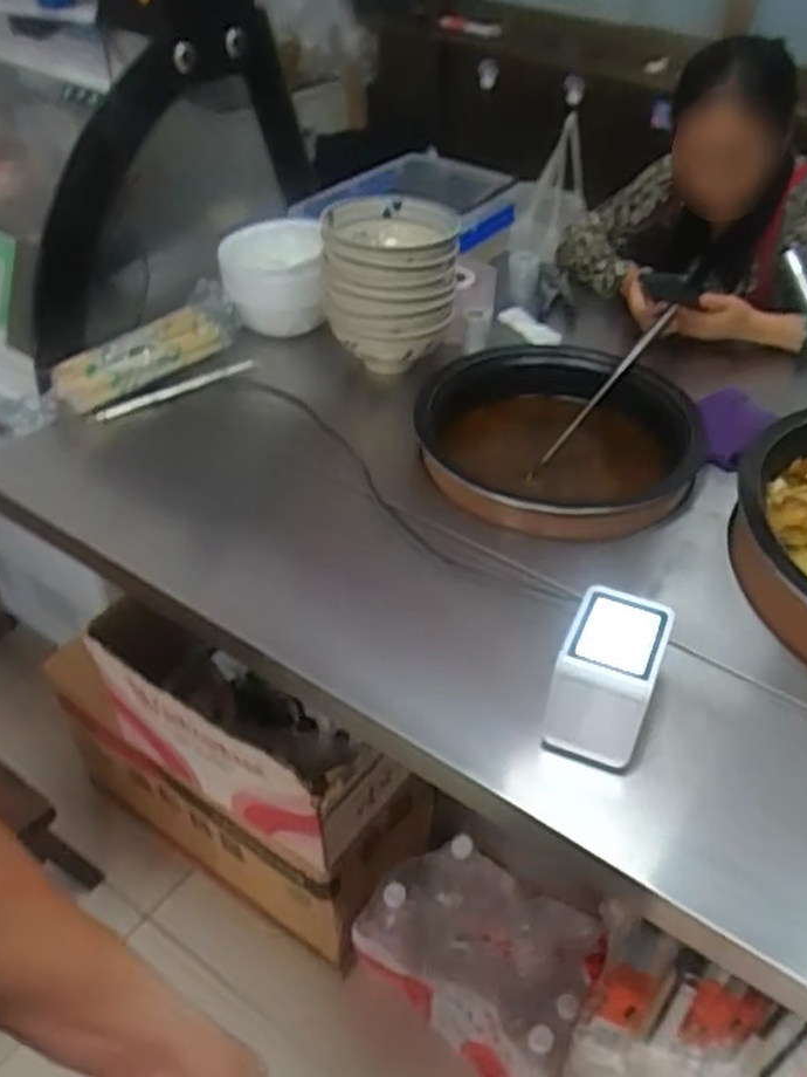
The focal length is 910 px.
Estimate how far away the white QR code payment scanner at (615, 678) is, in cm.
84.4
